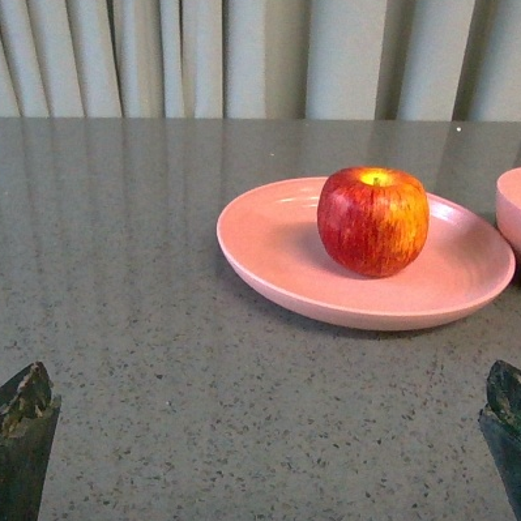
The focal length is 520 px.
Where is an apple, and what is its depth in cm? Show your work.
Pixel: (374, 212)
Edges: (318, 218), (427, 225)
Apparent size = √((427 − 318)² + (225 − 218)²) = 109 px
True size ≈ 6.7 cm
Depth = focal length × true size / apparent size = 520 × 6.7 / 109 = 32.0 cm
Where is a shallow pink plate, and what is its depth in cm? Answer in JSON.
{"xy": [267, 229], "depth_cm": 39.7}
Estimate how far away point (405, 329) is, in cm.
28.5
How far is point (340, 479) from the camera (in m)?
0.216
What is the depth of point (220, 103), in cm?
70.9
